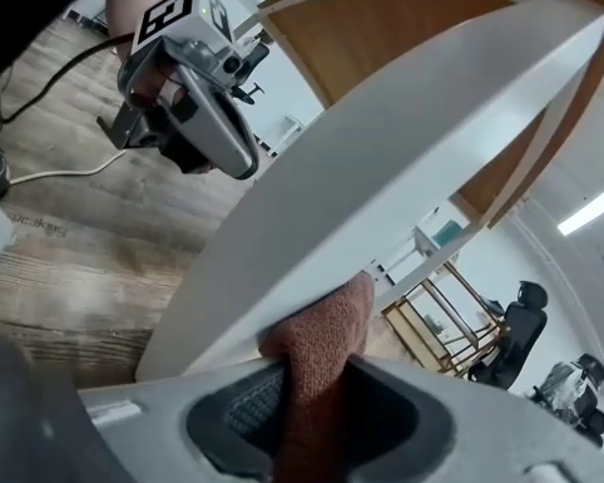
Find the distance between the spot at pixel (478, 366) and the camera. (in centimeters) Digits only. 82
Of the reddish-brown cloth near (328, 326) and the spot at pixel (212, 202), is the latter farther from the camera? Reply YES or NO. YES
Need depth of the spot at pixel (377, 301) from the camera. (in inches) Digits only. 27
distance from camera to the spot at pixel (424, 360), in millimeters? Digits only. 1037
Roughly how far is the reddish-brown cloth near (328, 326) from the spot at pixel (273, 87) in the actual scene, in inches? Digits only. 140
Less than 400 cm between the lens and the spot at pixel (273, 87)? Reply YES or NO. YES
